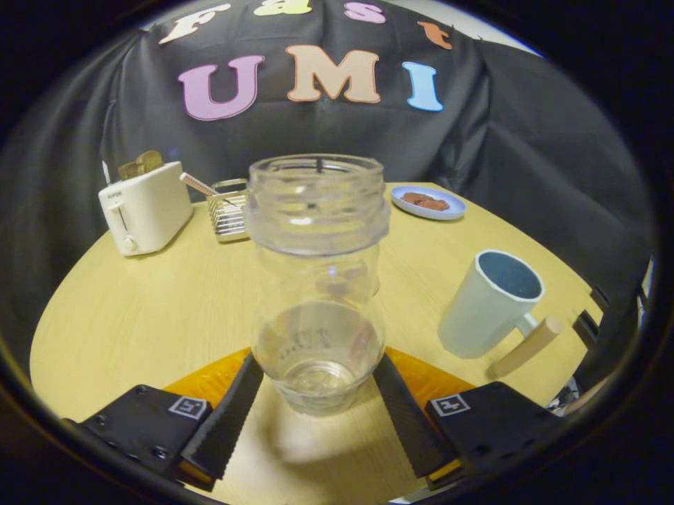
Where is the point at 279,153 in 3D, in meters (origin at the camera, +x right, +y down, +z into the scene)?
(-0.184, -0.375, 0.672)

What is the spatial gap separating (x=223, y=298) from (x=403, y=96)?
94.4 centimetres

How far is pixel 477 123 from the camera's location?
0.801 m

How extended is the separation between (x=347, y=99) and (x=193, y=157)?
0.560 meters

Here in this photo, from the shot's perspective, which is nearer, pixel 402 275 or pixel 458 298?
pixel 458 298

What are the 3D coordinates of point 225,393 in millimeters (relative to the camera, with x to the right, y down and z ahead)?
(-50, 74, 77)

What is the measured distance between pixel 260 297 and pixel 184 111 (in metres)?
0.741

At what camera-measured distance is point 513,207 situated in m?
0.859

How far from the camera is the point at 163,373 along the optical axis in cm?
14.0

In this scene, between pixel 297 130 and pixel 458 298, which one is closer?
pixel 458 298

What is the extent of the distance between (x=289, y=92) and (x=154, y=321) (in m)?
0.778

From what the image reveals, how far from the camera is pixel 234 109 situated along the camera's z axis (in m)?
0.534

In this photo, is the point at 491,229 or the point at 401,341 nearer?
the point at 401,341

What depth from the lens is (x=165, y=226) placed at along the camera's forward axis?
329 mm

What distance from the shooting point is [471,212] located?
584 millimetres

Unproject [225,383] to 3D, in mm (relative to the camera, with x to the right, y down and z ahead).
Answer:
(-54, 74, 86)

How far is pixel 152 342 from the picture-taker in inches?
6.59

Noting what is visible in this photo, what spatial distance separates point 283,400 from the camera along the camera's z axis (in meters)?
0.150

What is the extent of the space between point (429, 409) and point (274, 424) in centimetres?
13.4

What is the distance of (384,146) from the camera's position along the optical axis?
2.499ft

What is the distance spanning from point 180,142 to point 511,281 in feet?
2.901

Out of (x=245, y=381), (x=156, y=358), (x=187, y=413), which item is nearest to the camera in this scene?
(x=187, y=413)

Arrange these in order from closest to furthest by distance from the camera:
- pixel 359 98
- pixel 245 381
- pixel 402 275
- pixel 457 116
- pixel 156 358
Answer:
pixel 245 381 → pixel 156 358 → pixel 402 275 → pixel 359 98 → pixel 457 116
